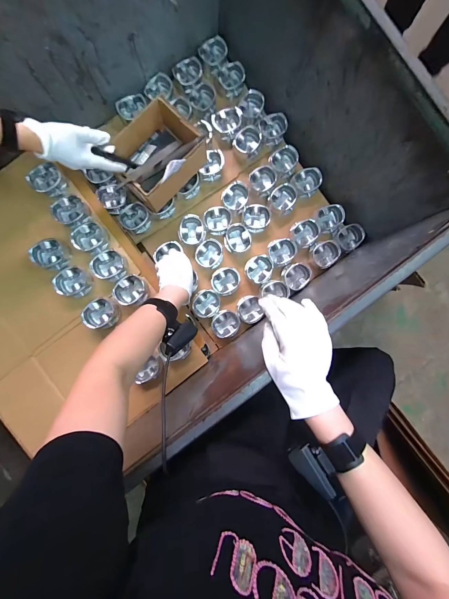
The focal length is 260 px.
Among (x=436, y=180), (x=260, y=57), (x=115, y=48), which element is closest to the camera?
(x=436, y=180)

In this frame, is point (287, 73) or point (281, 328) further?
point (287, 73)

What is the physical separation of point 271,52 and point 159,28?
26.4 centimetres

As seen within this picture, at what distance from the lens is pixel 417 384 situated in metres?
1.049

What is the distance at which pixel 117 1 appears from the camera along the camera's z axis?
518mm

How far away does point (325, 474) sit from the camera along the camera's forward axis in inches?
13.37

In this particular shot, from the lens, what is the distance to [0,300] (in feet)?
2.201

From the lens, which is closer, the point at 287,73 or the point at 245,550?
the point at 245,550

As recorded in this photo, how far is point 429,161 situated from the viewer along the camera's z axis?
1.527 ft

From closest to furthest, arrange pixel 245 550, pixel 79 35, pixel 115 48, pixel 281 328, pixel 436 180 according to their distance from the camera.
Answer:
pixel 245 550 < pixel 281 328 < pixel 436 180 < pixel 79 35 < pixel 115 48

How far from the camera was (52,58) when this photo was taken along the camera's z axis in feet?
1.745

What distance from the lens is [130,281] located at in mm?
641

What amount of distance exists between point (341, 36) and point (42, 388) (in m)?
0.956

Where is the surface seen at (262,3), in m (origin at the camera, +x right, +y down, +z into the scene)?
(0.080, -0.625, 0.560)

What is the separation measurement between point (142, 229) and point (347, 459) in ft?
2.152

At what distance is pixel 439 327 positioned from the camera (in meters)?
1.058

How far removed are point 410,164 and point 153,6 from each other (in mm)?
626

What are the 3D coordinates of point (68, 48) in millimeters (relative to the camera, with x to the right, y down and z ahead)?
(-315, -508, 536)

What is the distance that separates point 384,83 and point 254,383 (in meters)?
0.543

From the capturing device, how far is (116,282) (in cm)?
63.3

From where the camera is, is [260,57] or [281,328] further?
[260,57]

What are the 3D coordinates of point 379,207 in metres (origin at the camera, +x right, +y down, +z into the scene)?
(0.372, -0.219, 0.633)

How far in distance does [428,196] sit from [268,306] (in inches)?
15.92
